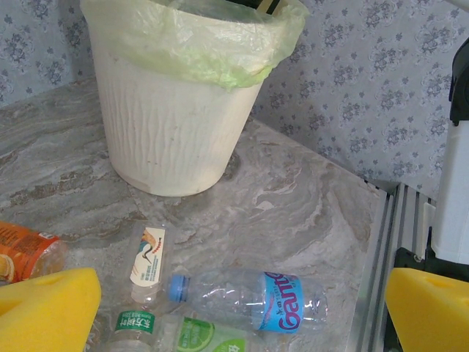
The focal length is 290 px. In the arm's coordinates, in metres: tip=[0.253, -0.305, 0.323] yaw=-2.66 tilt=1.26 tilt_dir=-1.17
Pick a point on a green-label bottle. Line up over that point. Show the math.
Green-label bottle: at (198, 336)
Spot straight below the gripper: below the image
Gap right in the image ≈ 0.014 m
Gap up in the image ≈ 0.058 m
Image right, in the arm's axes = (cos(yaw), sin(yaw)) = (cos(-2.66), sin(-2.66)) = (-0.886, -0.463)
Image up, in the arm's axes = (-sin(yaw), cos(yaw)) = (0.463, -0.886)
Move = gap right * image right + gap up * image up = 0.014 * (-0.886, -0.463) + 0.058 * (0.463, -0.886) = (0.014, -0.058) m
New position = tip + move = (0.253, -0.305) + (0.014, -0.058) = (0.267, -0.363) m
Distance to move = sqrt(0.014^2 + (-0.058)^2) = 0.060 m
Lined up before the move (within 0.02 m)? 0.060 >= 0.02, so no
